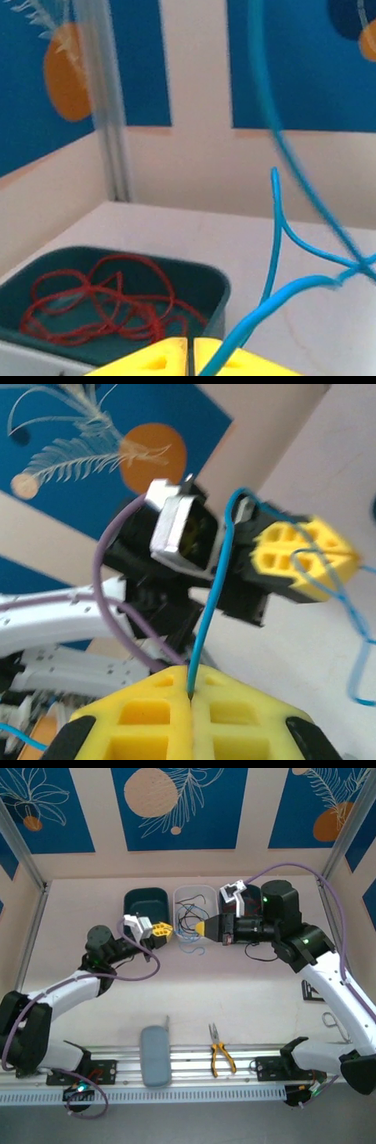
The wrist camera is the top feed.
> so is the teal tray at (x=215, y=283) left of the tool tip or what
No.
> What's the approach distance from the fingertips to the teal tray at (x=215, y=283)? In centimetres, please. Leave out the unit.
32.7
